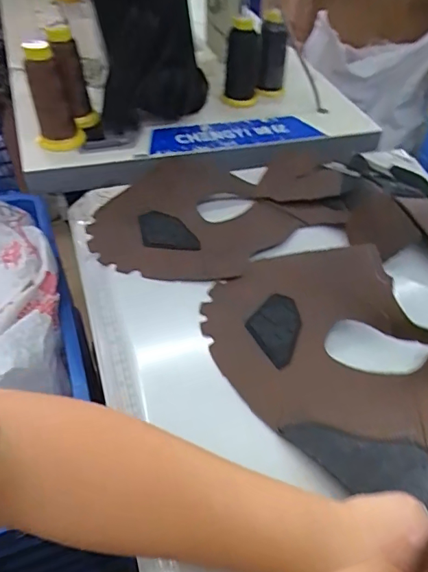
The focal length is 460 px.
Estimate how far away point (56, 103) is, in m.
0.569
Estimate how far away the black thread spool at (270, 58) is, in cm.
76.3
